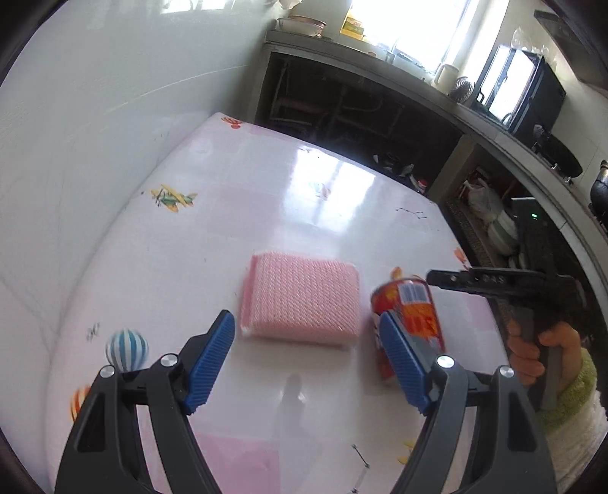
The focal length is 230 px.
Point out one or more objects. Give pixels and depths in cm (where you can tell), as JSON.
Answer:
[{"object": "white tiled wall", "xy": [94, 113]}, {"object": "red drink can", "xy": [412, 312], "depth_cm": 17.9}, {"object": "pink-and-white table", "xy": [304, 205], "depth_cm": 33.2}, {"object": "pink sponge", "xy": [302, 302], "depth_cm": 19.4}]

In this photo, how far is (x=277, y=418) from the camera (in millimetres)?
151

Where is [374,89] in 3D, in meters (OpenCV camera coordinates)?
(0.349, -0.821, 0.901)

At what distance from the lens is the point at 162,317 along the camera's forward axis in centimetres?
17.3

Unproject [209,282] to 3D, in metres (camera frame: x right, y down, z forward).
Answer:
(-0.091, 0.026, 0.211)

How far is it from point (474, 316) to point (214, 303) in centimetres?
36.6

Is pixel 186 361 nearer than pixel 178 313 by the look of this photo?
Yes

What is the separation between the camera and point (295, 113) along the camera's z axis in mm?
1290

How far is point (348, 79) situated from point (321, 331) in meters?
1.164

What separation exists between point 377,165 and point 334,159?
78.7 centimetres

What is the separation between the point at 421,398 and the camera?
0.201 feet

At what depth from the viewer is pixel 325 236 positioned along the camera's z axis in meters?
0.302

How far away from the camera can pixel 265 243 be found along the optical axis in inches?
10.40

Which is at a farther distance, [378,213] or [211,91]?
[211,91]

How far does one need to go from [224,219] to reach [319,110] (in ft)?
4.247

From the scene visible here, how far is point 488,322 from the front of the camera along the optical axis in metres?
0.291

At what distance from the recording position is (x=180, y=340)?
0.548 feet

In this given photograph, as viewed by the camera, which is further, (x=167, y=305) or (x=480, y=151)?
(x=480, y=151)
